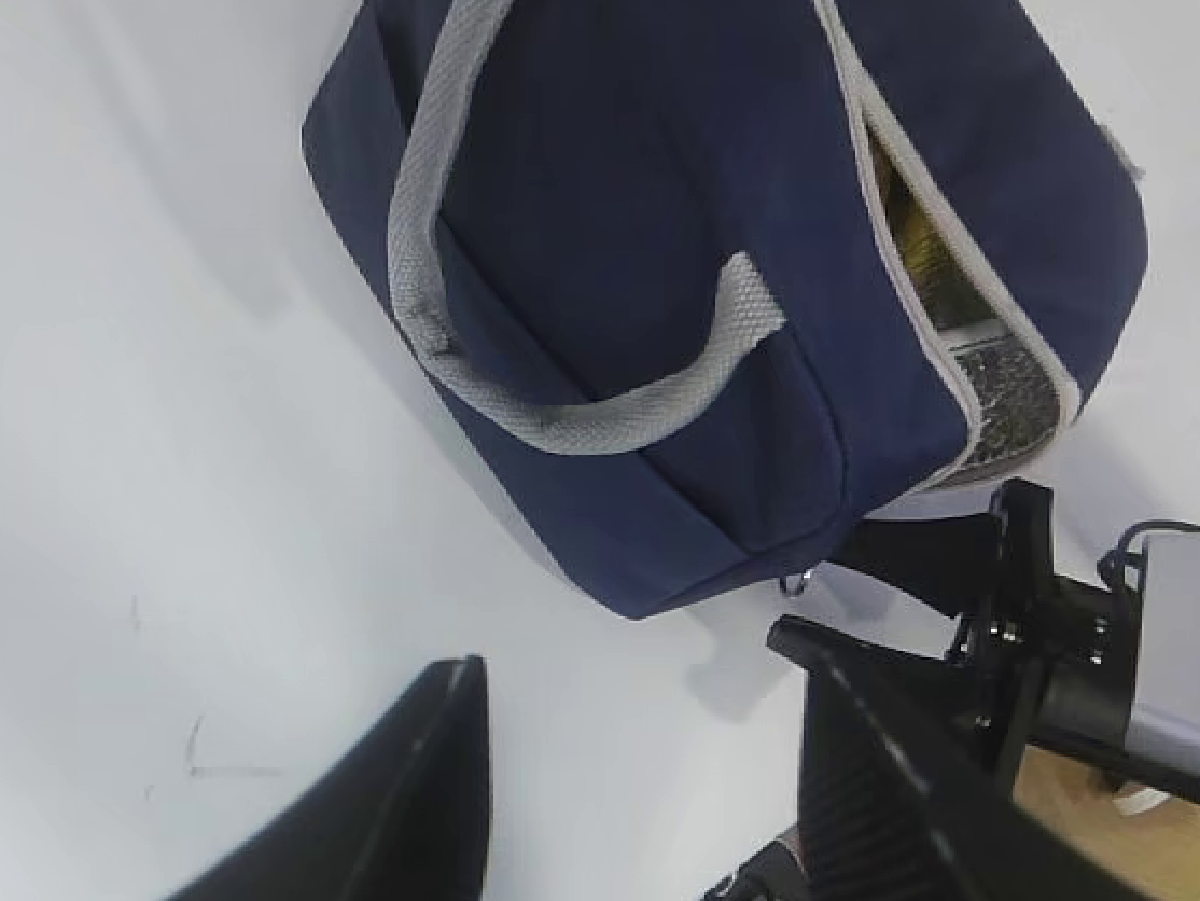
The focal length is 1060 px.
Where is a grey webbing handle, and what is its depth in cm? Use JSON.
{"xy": [617, 425], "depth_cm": 28.5}
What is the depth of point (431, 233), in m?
0.295
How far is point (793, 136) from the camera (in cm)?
25.8
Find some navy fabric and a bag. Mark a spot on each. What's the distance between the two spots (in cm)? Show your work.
Navy fabric: pixel (660, 126), depth: about 26.0 cm
Bag: pixel (761, 255), depth: about 25.1 cm
Gap in the image plane: about 4.1 cm
Depth gap = 26.0 - 25.1 = 0.9 cm
Total distance = sqrt(gap in the image plane^2 + depth gap^2) = sqrt(4.1^2 + 0.9^2) = 4.2 cm
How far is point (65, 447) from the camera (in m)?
0.379
